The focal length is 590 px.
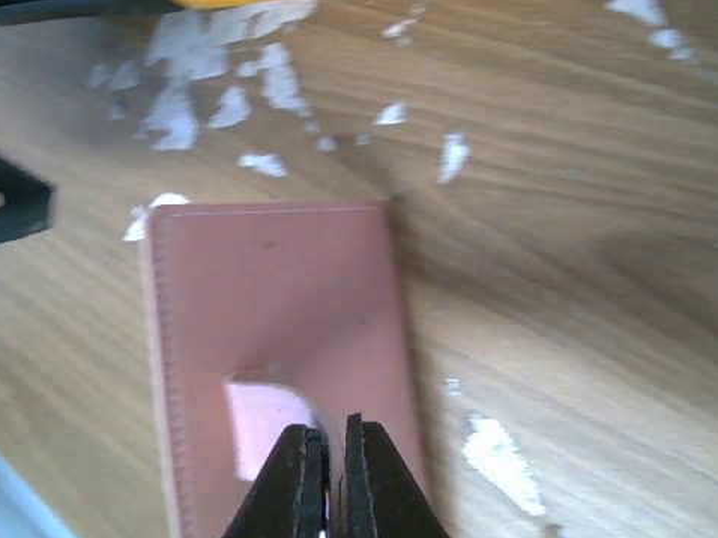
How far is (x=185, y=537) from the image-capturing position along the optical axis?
0.127 metres

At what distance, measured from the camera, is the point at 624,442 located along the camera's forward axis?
0.151 meters

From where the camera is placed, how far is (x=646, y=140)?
147 mm

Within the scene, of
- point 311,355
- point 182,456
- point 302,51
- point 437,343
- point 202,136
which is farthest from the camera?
point 202,136

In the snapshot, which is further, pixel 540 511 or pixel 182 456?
pixel 540 511

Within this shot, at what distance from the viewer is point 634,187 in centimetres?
14.9

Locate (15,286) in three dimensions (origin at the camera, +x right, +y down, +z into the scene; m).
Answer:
(-0.170, 0.009, 0.281)

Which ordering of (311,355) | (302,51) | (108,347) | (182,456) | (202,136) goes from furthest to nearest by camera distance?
(108,347), (202,136), (302,51), (311,355), (182,456)

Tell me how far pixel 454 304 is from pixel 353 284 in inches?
1.23

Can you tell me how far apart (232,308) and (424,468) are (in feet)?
0.265

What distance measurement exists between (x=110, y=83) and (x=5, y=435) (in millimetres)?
183

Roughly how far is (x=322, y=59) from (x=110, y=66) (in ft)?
0.358

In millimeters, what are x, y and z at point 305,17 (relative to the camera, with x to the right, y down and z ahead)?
(-18, -85, 195)

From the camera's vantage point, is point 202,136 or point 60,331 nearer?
point 202,136

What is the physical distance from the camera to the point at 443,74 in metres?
0.172

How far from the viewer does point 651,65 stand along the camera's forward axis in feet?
0.480

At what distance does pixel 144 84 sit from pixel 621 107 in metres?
0.179

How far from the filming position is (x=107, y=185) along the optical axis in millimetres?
246

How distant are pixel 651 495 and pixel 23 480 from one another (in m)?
0.274

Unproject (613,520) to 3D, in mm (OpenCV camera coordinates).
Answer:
(65, 64, 153)

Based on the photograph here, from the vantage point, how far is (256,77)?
20.6 centimetres

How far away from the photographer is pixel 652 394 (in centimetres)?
14.8
